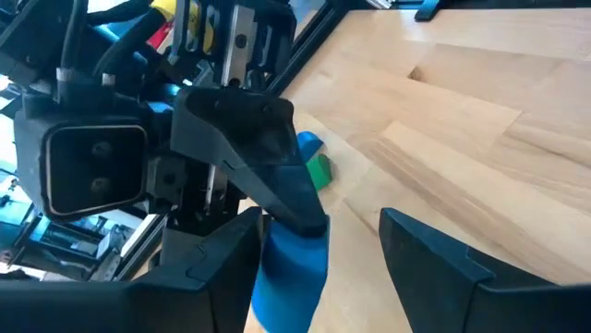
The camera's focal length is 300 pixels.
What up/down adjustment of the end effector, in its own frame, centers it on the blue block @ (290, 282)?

1 cm down

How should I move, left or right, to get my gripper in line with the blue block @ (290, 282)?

Left

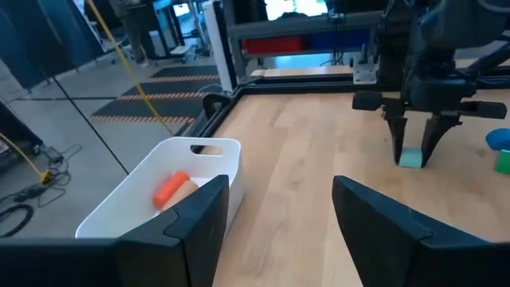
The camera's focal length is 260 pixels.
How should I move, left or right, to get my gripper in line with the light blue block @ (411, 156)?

Right

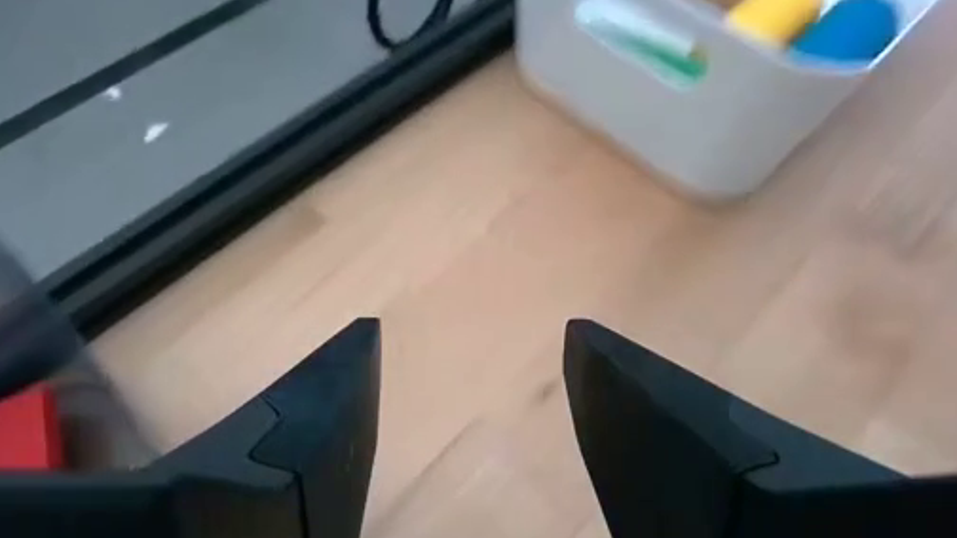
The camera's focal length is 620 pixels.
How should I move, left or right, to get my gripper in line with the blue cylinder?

Right

